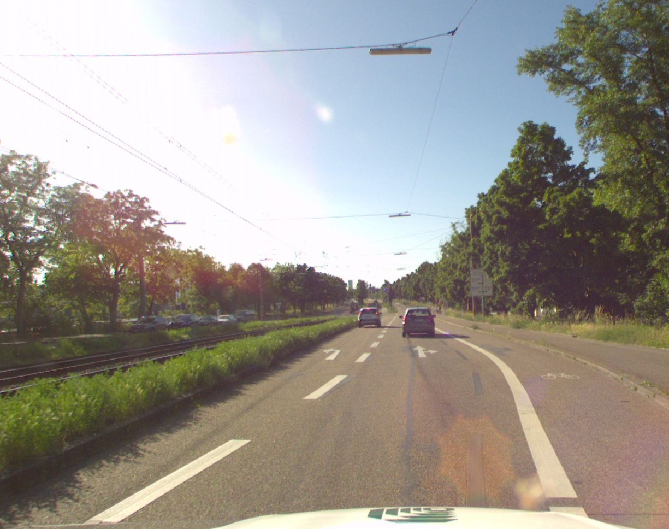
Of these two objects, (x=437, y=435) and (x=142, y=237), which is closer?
(x=437, y=435)

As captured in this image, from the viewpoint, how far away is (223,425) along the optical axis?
734 cm

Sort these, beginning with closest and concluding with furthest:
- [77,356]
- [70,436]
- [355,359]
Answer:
[70,436] → [355,359] → [77,356]

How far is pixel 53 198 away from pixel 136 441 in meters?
36.7

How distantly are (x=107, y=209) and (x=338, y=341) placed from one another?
32.0m

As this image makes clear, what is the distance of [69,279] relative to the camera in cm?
5140

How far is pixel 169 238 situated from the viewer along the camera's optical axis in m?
51.3

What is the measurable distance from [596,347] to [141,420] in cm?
1320

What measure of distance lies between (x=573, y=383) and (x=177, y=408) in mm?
7020

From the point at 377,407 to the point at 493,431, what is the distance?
229cm

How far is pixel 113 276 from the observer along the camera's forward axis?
5578 centimetres

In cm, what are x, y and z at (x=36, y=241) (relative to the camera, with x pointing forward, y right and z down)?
(3583, -1803, -123)

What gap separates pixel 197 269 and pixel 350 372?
61.5m

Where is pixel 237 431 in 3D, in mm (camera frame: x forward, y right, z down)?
(7017, -1217, 2168)

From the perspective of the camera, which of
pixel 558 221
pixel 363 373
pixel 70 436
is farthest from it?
pixel 558 221

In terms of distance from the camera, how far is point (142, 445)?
256 inches

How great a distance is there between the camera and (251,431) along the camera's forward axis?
6.85 meters

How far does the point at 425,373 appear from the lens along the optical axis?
11695 millimetres

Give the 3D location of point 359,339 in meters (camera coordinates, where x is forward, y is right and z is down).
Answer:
(24.84, 1.32, 3.52)

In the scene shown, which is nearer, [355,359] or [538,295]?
[355,359]

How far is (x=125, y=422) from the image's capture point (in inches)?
280

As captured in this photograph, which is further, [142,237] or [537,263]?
[142,237]

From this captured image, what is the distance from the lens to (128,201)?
5076 centimetres
